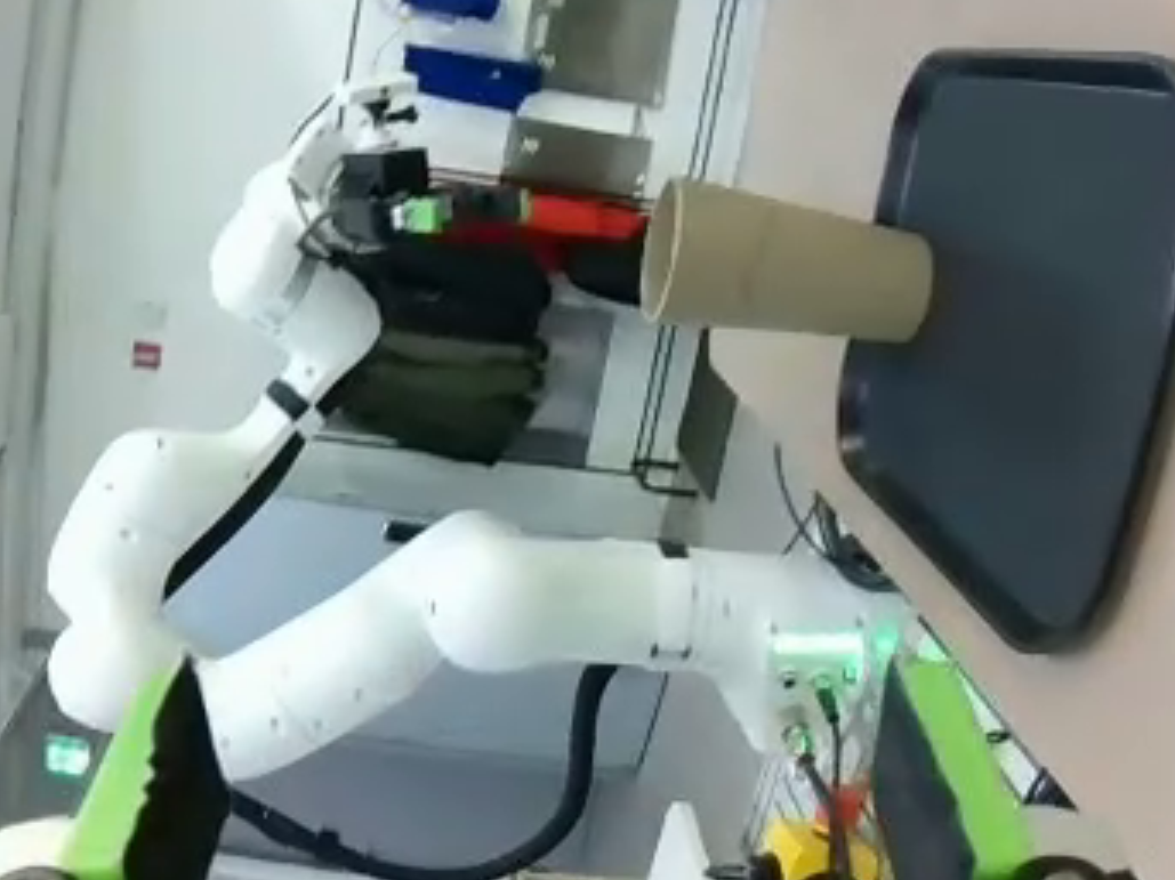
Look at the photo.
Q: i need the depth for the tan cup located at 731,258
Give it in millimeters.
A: 664 millimeters
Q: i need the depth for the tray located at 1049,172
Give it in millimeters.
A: 563 millimeters
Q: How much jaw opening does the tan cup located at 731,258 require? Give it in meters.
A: 0.072 meters
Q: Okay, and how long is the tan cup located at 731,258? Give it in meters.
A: 0.170 meters
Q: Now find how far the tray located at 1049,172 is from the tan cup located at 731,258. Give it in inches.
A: 7.1 inches
